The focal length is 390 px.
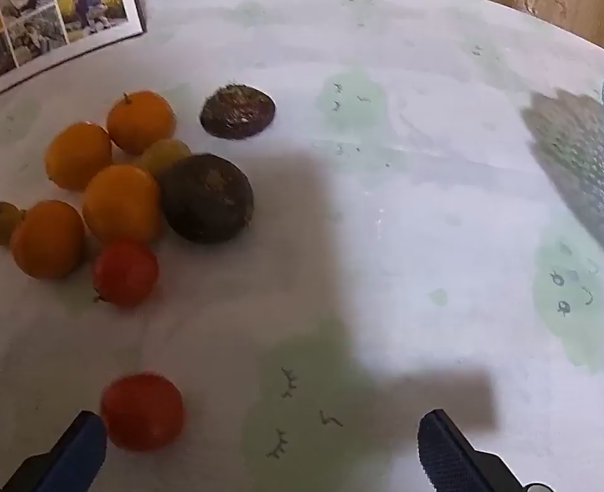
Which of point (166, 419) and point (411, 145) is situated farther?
point (411, 145)

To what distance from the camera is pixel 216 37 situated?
11.81 inches

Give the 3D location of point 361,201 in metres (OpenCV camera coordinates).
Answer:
(0.028, -0.021, 0.180)

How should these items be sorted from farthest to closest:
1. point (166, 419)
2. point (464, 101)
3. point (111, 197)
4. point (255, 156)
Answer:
1. point (464, 101)
2. point (255, 156)
3. point (111, 197)
4. point (166, 419)

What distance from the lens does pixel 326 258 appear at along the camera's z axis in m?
0.161

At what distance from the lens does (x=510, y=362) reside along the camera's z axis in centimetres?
13.2

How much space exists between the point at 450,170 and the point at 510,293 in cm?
7.4

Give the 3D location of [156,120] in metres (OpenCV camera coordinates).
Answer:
(-0.079, -0.073, 0.198)

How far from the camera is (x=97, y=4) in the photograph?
11.78 inches

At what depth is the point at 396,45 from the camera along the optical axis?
0.281m

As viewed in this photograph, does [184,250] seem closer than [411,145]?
Yes

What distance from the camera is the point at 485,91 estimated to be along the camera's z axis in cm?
24.5

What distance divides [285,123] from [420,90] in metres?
0.099

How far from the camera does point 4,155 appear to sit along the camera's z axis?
0.759 ft

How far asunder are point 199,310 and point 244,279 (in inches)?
0.89

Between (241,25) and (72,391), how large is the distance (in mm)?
325

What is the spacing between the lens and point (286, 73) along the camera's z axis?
0.253 meters

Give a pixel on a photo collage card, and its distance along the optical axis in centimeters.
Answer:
(25,42), 29.3 centimeters
